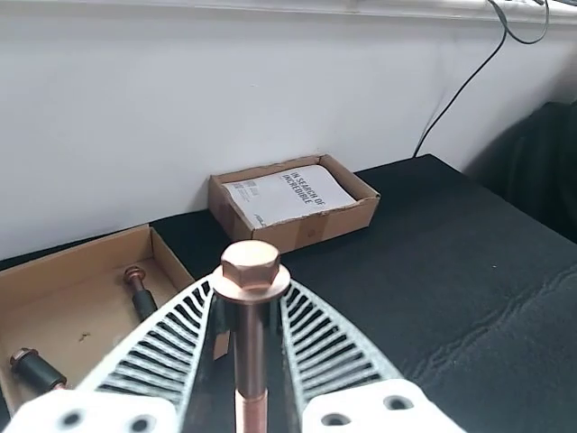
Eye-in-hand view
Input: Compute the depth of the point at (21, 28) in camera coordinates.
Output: In camera coordinates, the point at (21, 28) has a depth of 12 inches.
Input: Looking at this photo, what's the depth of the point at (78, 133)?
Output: The point at (78, 133) has a depth from the camera of 15 inches.
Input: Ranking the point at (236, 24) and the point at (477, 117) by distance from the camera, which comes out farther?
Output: Between the point at (236, 24) and the point at (477, 117), the object deeper in the scene is the point at (477, 117).
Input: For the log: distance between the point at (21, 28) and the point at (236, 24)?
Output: Going straight from the point at (21, 28) to the point at (236, 24) covers 7 inches.
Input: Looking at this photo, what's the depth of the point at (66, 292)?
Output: In camera coordinates, the point at (66, 292) has a depth of 15 inches.
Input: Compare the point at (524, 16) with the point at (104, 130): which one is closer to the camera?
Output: Between the point at (524, 16) and the point at (104, 130), the one more in the foreground is the point at (104, 130).
